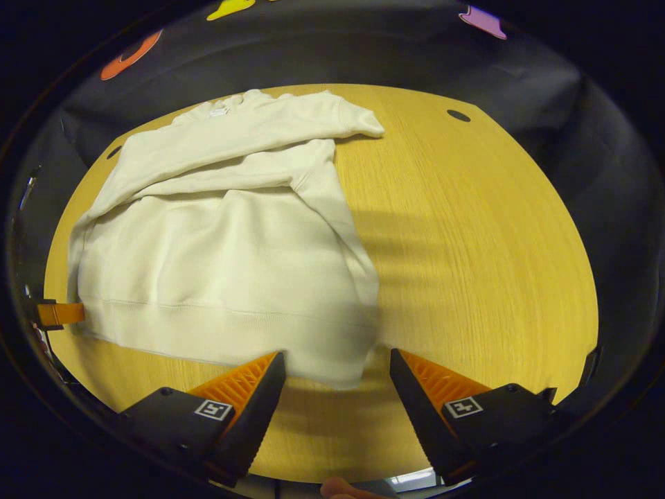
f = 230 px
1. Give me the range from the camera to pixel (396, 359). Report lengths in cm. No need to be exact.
13cm.
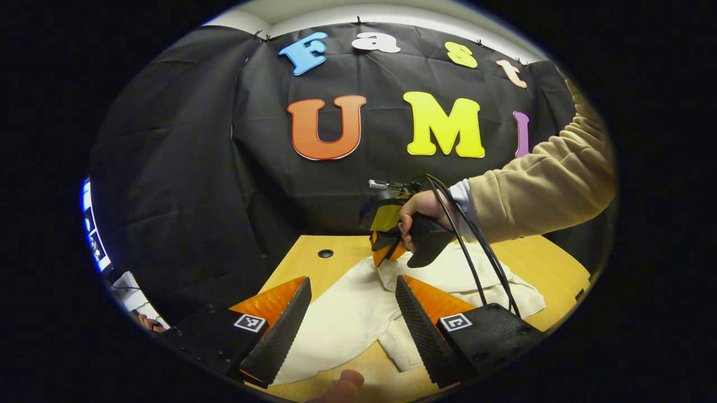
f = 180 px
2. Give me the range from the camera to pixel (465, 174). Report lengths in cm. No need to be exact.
59cm.
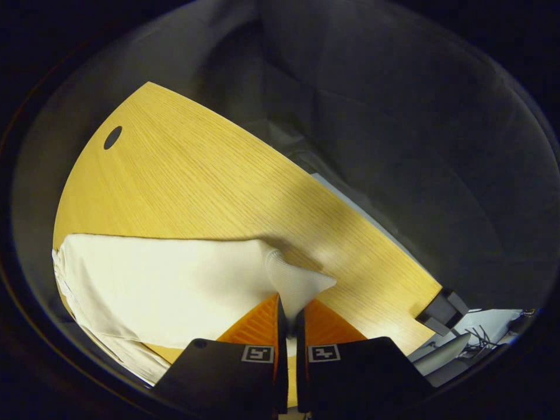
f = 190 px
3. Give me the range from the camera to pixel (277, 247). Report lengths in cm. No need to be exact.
17cm.
